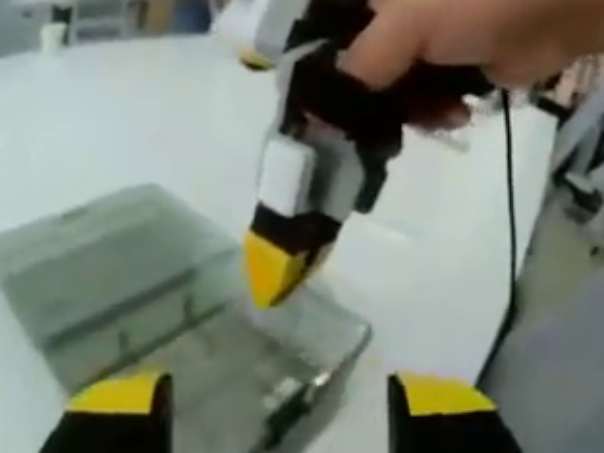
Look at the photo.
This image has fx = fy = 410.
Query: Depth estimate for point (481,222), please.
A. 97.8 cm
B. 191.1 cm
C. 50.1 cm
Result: C.
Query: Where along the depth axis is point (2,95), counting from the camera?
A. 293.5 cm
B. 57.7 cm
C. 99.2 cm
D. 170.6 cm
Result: B.
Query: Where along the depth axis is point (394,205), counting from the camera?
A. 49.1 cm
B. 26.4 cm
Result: A.
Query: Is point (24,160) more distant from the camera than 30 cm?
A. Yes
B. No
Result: A.
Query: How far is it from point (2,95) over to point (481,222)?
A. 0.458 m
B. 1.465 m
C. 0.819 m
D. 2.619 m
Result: C.
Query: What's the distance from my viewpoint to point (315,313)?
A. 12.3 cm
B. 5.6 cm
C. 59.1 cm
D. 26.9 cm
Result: D.
